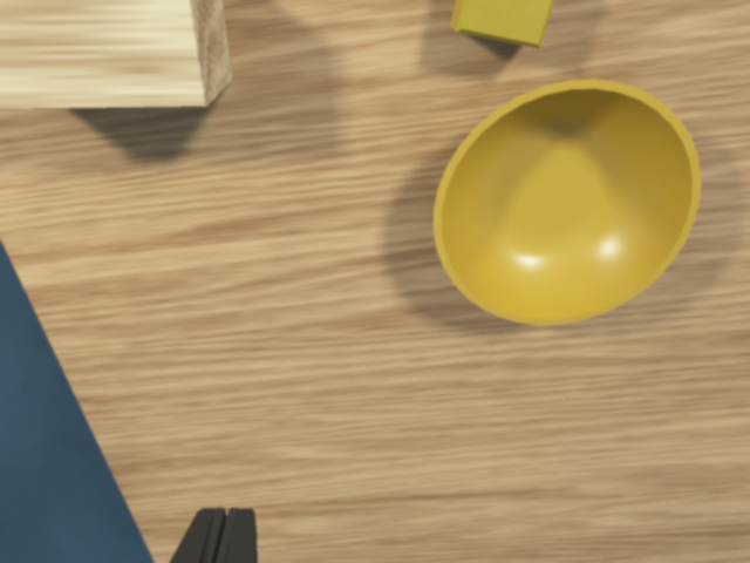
The block near 111,53: still ahead of the fingertips after they advance 4 cm in the direction they face?
Answer: Yep.
On which side, left or right, of the fingers is the bowl near 567,202?
Answer: Right.
How far is the point at 506,58 from the end effector fingertips?
Answer: 18.1 cm.
Quick one: lateral offset from the jaws to the block near 111,53?
Answer: 4.8 cm left.
how far left or right do the fingers have to go to be in line with the point at 697,480
Answer: 21.2 cm right.
